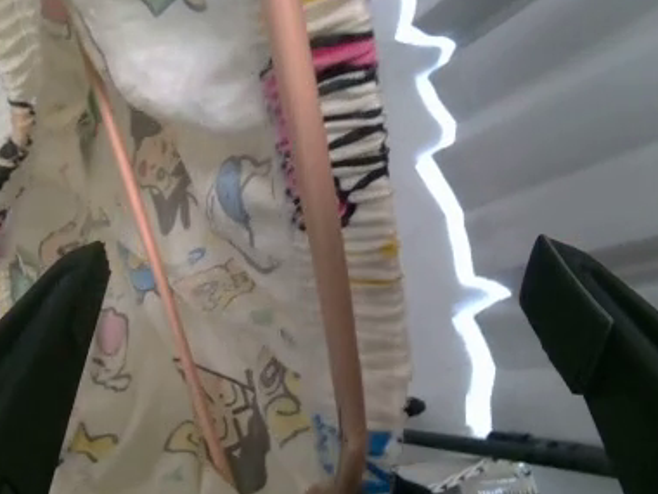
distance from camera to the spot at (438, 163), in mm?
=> Approximately 1285mm.
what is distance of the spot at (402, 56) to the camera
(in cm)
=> Approximately 135.4cm.
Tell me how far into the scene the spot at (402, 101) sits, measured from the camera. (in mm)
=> Approximately 1357mm.
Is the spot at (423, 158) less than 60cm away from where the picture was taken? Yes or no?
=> No.
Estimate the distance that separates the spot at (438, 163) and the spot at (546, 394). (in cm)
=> Approximately 53.1cm.
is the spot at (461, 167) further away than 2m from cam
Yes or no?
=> No.
